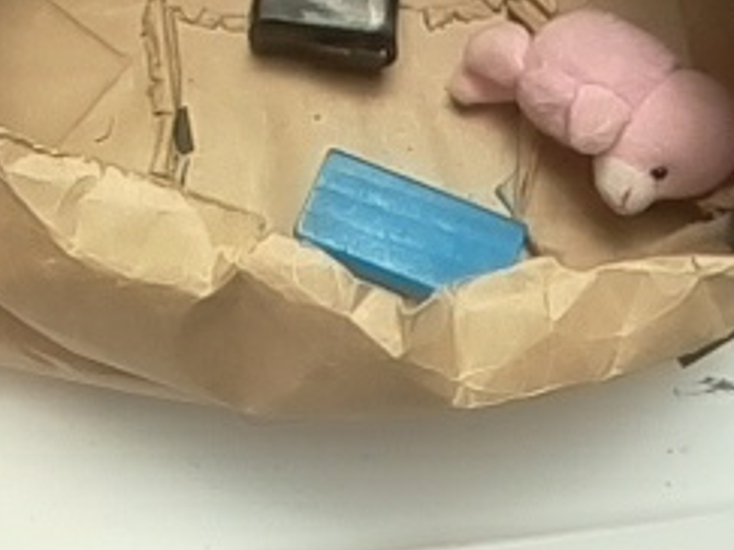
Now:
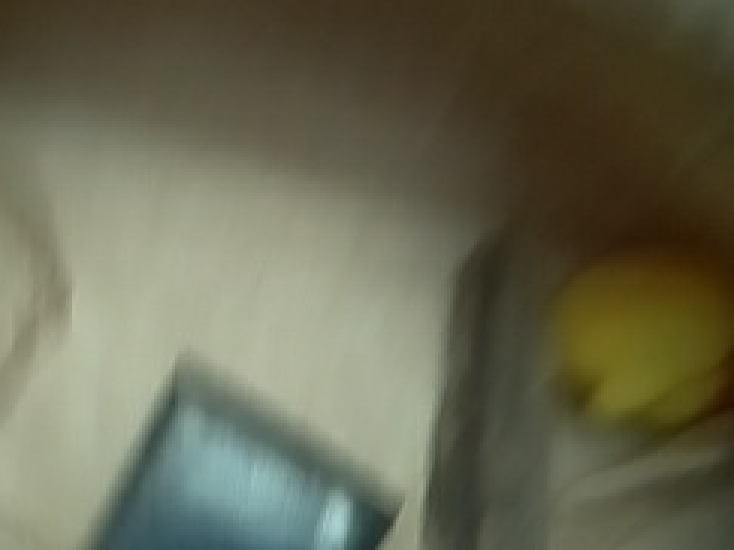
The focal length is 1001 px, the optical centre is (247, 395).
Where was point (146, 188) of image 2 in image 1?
out of view
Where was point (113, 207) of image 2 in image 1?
out of view
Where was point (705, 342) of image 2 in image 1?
out of view
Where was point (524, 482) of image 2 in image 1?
out of view
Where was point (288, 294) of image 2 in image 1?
out of view
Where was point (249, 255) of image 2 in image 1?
out of view
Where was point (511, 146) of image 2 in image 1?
out of view
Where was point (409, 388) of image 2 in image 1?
out of view
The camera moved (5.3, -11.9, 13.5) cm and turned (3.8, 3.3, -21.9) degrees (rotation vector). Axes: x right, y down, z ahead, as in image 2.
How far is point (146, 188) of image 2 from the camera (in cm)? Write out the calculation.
In image 1: out of view, so can't triangulate
Depth ≈ 18.8 cm
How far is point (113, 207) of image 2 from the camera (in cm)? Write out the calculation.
In image 1: out of view, so can't triangulate
Depth ≈ 18.7 cm
